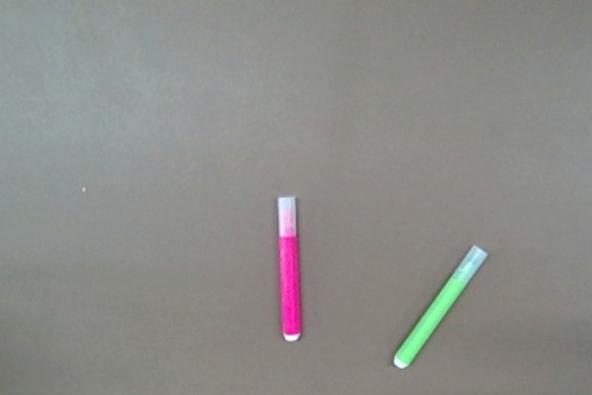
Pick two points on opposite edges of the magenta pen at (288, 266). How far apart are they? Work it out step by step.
Real size ≈ 13.1 cm
Edges: (286, 198), (292, 341)
Size in pixels = sqrt((292 - 286)^2 + (341 - 198)^2) = 143 px
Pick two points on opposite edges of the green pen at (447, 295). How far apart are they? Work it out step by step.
Real size ≈ 13.3 cm
Edges: (397, 366), (481, 249)
Size in pixels = sqrt((481 - 397)^2 + (366 - 249)^2) = 144 px
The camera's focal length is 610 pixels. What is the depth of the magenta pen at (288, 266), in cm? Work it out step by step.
Depth = focal length * real size / size in pixels = 610 * 13.1 / 143 = 55.9 cm
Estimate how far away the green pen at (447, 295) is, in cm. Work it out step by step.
Depth = focal length * real size / size in pixels = 610 * 13.3 / 144 = 56.3 cm
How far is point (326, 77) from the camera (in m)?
0.534
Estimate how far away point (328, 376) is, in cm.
58.1
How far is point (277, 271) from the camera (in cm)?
56.5
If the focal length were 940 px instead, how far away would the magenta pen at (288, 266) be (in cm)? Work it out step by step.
Depth = focal length * real size / size in pixels = 940 * 13.1 / 143 = 86.1 cm
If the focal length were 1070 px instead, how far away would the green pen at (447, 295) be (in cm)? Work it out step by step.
Depth = focal length * real size / size in pixels = 1070 * 13.3 / 144 = 98.8 cm
